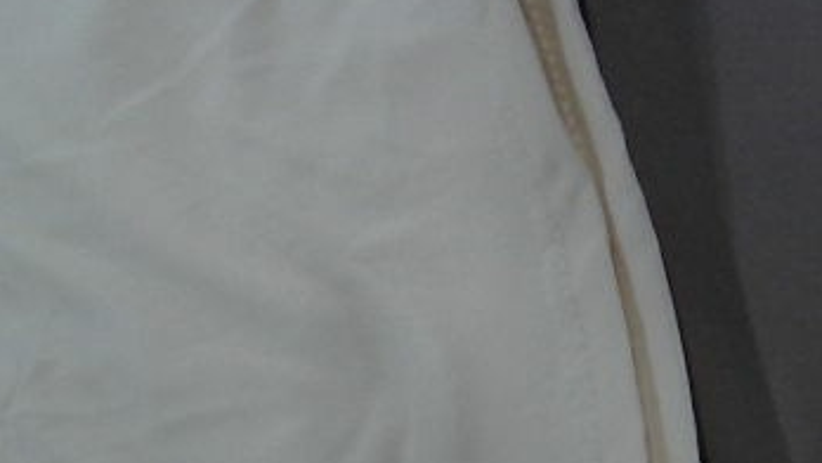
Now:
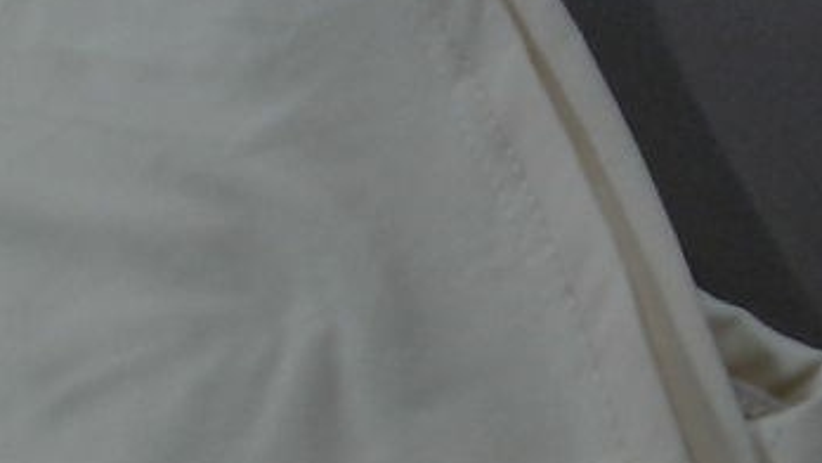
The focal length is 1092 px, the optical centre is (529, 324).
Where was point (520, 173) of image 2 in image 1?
[582, 342]
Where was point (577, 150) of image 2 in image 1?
[633, 337]
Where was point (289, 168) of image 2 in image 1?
[393, 283]
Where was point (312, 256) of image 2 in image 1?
[398, 362]
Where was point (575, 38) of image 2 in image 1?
[651, 241]
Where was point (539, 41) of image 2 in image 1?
[622, 234]
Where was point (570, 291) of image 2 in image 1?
[601, 456]
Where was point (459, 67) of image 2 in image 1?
[551, 236]
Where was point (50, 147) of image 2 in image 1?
[205, 209]
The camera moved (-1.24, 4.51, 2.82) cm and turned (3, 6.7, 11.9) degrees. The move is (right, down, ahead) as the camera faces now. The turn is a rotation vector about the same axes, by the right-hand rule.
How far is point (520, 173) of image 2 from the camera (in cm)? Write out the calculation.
In image 1: (582, 342)
Lens distortion: small
Corrected for the turn = (582, 342) rotated by (-3, -6.7, -11.9) degrees = (464, 401)
Parallax in y = 401 - 173 = 228 px
Pixels from centre = 401 - 324 = 77 px
Depth = (focal length * move down - pixels from centre * move ahead) / parallax = (1092 * 4.51 - 77 * 2.82) / 228 = (4924.92 - 217.14) / 228 = 4707.78 / 228 = 20.6 cm
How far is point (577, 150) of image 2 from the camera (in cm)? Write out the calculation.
In image 1: (633, 337)
Lens distortion: small
Corrected for the turn = (633, 337) rotated by (-3, -6.7, -11.9) degrees = (512, 385)
Parallax in y = 385 - 150 = 235 px
Pixels from centre = 385 - 324 = 61 px
Depth = (focal length * move down - pixels from centre * move ahead) / parallax = (1092 * 4.51 - 61 * 2.82) / 235 = (4924.92 - 172.02) / 235 = 4752.9 / 235 = 20.2 cm
